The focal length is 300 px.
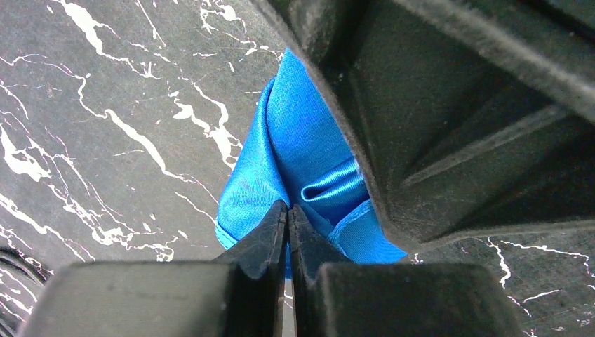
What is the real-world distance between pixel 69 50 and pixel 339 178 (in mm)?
167

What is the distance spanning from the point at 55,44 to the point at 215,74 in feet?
0.331

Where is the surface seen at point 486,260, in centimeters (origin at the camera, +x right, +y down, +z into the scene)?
(10.0, 4.6, 15.5)

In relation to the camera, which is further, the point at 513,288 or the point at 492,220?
the point at 513,288

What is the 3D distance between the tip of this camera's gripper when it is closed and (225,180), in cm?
4.7

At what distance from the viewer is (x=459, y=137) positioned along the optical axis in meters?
0.067

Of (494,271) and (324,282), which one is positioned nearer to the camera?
(324,282)

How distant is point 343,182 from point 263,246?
0.062m

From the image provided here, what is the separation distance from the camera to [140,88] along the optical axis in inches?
6.60

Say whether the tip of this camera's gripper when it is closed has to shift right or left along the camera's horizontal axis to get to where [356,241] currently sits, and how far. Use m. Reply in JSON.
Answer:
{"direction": "right", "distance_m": 0.033}

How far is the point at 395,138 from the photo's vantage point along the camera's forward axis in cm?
7.6

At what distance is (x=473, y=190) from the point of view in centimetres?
7.5

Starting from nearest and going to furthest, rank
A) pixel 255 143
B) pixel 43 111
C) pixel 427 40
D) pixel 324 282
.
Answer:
pixel 324 282
pixel 427 40
pixel 255 143
pixel 43 111

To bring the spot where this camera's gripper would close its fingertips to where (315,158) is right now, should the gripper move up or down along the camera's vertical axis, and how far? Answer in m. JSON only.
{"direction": "up", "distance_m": 0.024}

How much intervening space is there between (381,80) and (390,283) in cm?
4.8

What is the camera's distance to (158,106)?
169mm

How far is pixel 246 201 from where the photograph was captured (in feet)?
0.488

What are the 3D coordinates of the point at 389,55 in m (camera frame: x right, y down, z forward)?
(0.020, -0.024, 0.061)

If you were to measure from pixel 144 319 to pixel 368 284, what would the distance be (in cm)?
2.3

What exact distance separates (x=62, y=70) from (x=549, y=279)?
0.947 ft

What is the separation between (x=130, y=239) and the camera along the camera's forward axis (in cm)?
22.0

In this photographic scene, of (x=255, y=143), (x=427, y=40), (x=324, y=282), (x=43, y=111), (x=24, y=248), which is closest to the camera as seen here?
(x=324, y=282)

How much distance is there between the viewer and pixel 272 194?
5.55 inches

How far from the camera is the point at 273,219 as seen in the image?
11.7 centimetres

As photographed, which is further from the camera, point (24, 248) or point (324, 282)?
point (24, 248)

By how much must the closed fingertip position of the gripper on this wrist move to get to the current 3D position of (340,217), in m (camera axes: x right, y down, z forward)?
(0.026, 0.005, -0.004)

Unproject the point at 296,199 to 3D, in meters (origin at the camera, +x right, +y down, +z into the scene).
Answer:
(0.002, 0.013, 0.146)
